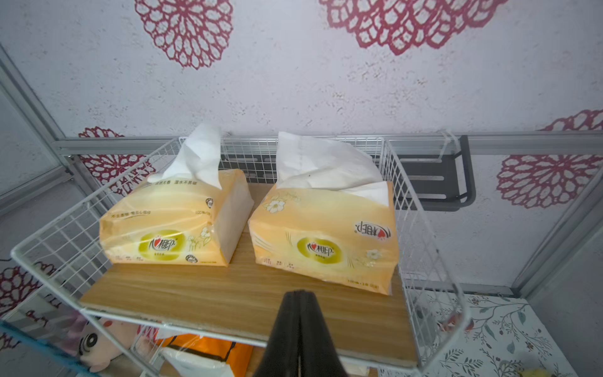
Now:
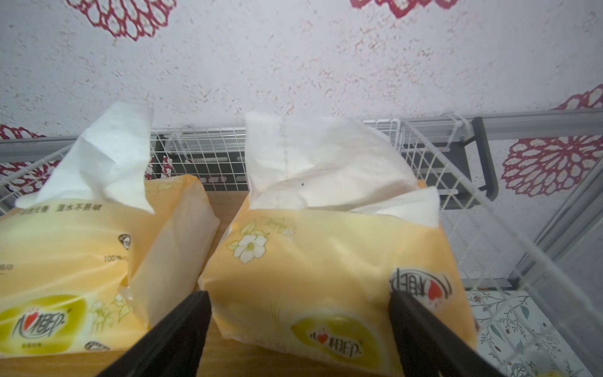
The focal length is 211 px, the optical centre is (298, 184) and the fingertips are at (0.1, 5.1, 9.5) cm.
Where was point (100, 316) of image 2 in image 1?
[193, 242]
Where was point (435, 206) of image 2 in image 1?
[385, 193]
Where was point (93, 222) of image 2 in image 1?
[193, 190]
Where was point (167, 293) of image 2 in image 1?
[227, 235]
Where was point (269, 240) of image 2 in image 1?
[286, 203]
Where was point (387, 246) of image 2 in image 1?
[355, 210]
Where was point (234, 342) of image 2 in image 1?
[264, 266]
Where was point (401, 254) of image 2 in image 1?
[363, 214]
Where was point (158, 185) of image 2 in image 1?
[223, 174]
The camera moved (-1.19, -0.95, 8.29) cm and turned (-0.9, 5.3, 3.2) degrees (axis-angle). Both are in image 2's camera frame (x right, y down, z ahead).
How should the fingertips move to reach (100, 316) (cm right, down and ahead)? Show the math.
Match in image 1: (193, 242)
Lens distortion: small
Without the rotation = (193, 242) rotated by (0.9, -5.3, -3.2) degrees = (172, 248)
Disparity in x = 172 - 100 = 72 px
Pixels from centre = 172 - 298 = -126 px
Depth = (focal length · move right - pixels from centre · move ahead) / disparity = (211 · (-1.19) - (-126) · 8.29) / 72 = (-251.09 - (-1044.54)) / 72 = 793.45 / 72 = 11.0 cm
Right of the camera ≈ -10.4 cm
Down from the camera ≈ 6.4 cm
Offset = (right, down, depth) - fingertips = (-10.4, 6.4, 11.0) - (0.1, 5.1, 9.5) = (-10.5, 1.3, 1.5) cm
Between the fingers? no
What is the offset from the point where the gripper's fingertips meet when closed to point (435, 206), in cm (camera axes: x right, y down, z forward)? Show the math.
Match in image 1: (385, 193)
Lens distortion: small
Without the rotation = (385, 193) rotated by (0.9, -5.3, -3.2) degrees = (363, 185)
Disparity in x = 363 - 435 = -72 px
Pixels from centre = 363 - 298 = 65 px
Depth = (focal length · move right - pixels from centre · move ahead) / disparity = (211 · (-1.19) - 65 · 8.29) / (-72) = (-251.09 - 538.85) / (-72) = -789.94 / (-72) = 11.0 cm
Right of the camera ≈ 7.1 cm
Down from the camera ≈ 1.0 cm
Offset = (right, down, depth) - fingertips = (7.1, 1.0, 11.0) - (0.1, 5.1, 9.5) = (7.0, -4.1, 1.5) cm
Between the fingers? no
